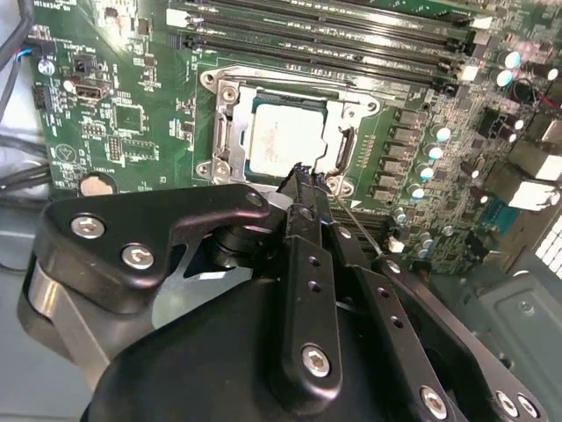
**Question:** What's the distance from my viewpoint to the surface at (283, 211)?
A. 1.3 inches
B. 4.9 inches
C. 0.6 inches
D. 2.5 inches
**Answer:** B. 4.9 inches

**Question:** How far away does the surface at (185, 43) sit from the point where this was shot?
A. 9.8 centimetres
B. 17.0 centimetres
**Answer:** B. 17.0 centimetres

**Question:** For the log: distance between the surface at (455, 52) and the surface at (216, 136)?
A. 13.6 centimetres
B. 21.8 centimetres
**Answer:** A. 13.6 centimetres

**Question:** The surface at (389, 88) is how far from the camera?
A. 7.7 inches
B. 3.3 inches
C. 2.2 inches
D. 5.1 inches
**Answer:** A. 7.7 inches

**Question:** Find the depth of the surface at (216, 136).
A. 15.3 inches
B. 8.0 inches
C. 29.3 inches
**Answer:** B. 8.0 inches

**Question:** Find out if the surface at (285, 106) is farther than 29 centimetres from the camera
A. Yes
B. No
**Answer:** B. No

